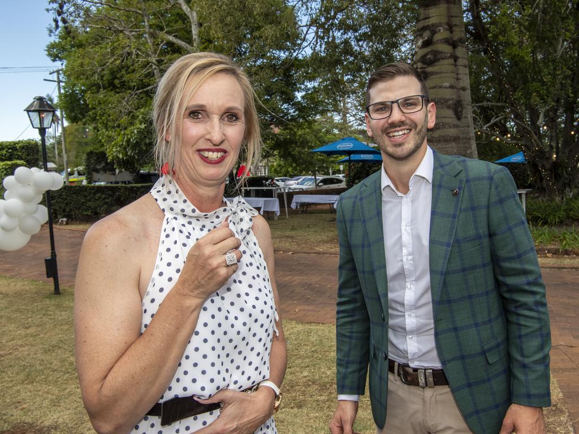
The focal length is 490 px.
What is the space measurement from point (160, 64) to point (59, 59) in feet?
64.4

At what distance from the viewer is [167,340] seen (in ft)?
4.59

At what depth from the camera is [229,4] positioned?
10.5m

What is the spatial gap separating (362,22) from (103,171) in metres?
26.6

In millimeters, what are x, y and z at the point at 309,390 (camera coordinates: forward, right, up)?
(4145, 165, -1467)

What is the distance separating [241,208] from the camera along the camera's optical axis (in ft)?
6.40

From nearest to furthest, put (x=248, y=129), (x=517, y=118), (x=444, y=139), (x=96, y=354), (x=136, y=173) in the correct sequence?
(x=96, y=354) → (x=248, y=129) → (x=444, y=139) → (x=517, y=118) → (x=136, y=173)

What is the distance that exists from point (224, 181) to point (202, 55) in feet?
1.44

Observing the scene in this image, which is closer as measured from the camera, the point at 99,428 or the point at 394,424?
the point at 99,428

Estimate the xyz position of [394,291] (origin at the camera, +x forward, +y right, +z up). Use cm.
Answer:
(210, 45, -32)

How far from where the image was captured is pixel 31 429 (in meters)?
3.68

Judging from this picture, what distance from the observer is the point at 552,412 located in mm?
3572

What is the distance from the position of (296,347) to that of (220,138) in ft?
12.6

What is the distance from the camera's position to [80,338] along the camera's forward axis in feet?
4.58

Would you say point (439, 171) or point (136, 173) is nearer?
point (439, 171)

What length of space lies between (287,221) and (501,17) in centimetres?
989

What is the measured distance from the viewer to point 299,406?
12.7 feet

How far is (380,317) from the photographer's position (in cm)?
212

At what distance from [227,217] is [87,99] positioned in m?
21.0

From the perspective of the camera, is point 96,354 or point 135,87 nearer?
point 96,354

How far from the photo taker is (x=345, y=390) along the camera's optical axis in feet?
7.45

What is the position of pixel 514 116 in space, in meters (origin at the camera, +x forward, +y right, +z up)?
(16.12, 7.40, 3.31)

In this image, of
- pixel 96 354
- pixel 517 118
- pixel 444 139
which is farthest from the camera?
pixel 517 118
